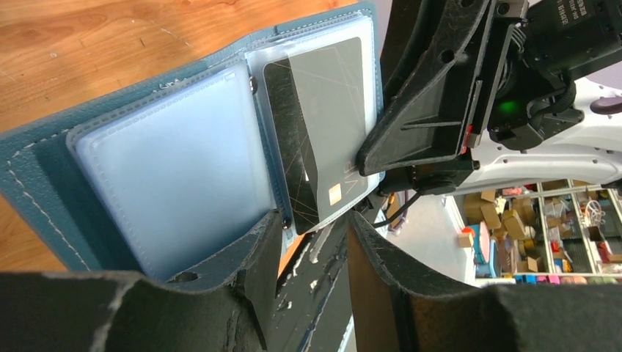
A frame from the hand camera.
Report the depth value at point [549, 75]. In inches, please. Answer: 9.4 in, roughly.
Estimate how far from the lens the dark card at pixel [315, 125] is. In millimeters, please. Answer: 144 mm from the camera.
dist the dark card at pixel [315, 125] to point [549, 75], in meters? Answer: Straight line: 0.209 m.
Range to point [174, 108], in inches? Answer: Maybe 3.9 in.
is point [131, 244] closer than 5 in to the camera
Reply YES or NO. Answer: YES.
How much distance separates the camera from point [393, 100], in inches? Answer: Estimated at 6.9 in.
